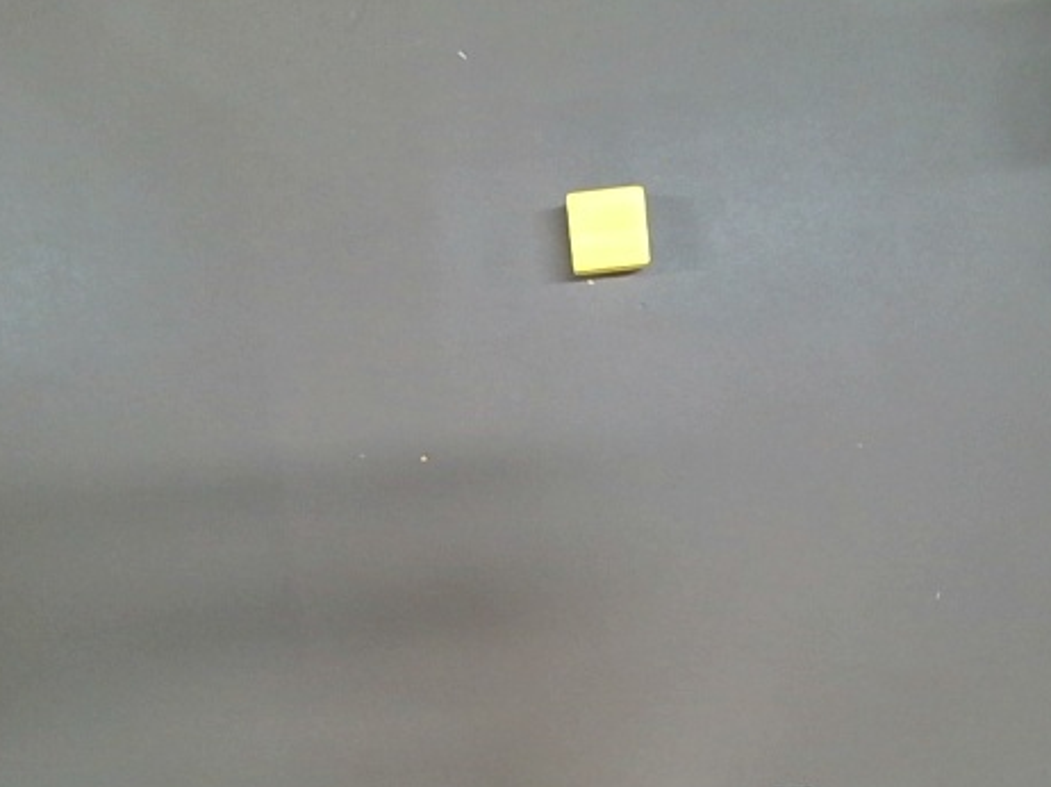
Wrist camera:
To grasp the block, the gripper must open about 5.2 centimeters.
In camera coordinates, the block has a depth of 56.2 centimeters.
